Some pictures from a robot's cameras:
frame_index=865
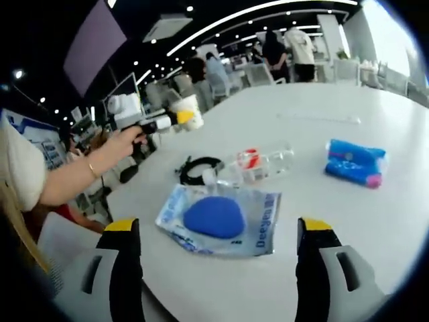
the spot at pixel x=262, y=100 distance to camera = 645 millimetres.
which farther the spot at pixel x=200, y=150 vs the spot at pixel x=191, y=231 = The spot at pixel x=200, y=150.
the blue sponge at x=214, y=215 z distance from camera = 220 millimetres.
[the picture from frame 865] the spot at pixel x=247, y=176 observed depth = 242 millimetres.
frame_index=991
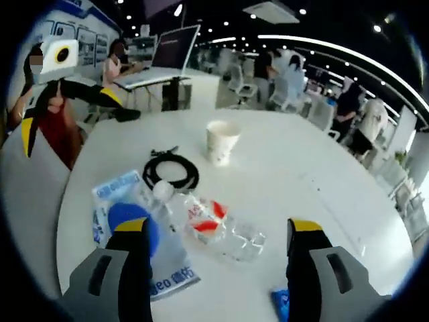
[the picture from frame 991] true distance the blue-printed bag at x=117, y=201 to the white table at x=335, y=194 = 507 millimetres.
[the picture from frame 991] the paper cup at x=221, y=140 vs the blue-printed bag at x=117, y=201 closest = The blue-printed bag.
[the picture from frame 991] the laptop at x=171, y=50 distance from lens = 501 millimetres.
